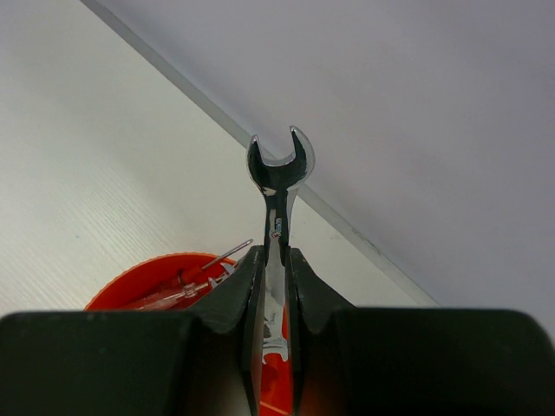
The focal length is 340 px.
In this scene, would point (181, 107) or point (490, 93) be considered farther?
point (181, 107)

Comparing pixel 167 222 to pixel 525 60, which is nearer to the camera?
pixel 525 60

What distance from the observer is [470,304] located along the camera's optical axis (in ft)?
1.138

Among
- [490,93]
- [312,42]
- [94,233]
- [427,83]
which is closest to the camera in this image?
[490,93]

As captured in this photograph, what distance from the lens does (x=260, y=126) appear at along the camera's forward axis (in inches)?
15.24

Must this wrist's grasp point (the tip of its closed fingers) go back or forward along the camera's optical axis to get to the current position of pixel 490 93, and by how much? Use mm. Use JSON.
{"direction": "forward", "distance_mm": 59}

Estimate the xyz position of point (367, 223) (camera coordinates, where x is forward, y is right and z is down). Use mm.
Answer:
(374, 102, 18)

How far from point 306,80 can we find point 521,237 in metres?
0.214

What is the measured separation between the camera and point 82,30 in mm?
404

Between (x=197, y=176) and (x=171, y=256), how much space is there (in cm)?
14.5

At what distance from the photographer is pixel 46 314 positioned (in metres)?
0.034

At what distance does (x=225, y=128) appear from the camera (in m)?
0.402

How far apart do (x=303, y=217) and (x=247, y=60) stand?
0.169m

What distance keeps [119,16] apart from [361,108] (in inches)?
13.49

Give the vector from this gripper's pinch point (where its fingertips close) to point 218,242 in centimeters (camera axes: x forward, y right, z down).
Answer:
(19.0, -5.5, 1.4)

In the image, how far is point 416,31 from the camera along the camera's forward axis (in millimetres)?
213

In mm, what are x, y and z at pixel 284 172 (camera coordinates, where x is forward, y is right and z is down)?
(128, 4, -13)

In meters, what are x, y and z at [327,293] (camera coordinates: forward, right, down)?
(0.091, 0.014, 0.023)

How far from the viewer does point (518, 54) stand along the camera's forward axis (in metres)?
0.186

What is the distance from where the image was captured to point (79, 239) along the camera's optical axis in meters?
0.310

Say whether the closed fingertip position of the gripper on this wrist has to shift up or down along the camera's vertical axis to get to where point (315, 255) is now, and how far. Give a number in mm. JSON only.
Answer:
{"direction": "down", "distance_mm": 30}

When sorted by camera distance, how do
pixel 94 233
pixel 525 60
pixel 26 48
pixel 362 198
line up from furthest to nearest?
pixel 26 48 → pixel 362 198 → pixel 94 233 → pixel 525 60

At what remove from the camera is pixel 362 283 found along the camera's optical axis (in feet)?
1.165

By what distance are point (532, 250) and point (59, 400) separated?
0.317 meters

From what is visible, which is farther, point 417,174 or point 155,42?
point 155,42

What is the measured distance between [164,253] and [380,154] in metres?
0.217

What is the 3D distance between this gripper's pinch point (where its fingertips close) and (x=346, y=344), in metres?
0.113
